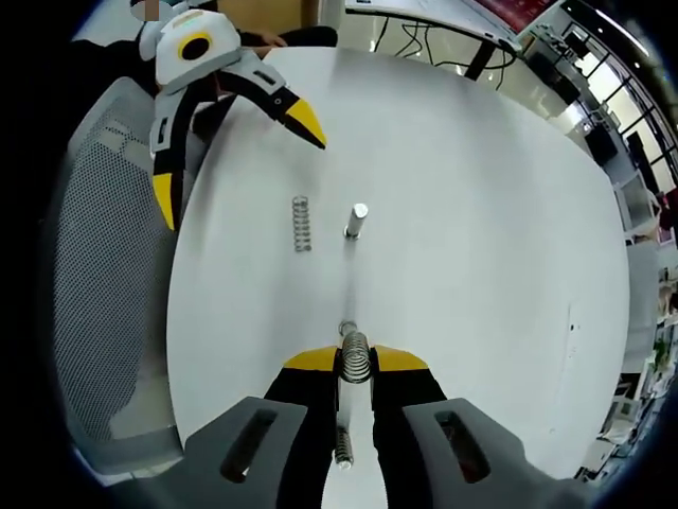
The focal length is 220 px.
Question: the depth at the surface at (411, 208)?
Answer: 0.23 m

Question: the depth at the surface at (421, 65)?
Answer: 0.31 m

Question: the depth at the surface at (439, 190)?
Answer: 0.24 m

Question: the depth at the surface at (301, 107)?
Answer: 0.16 m

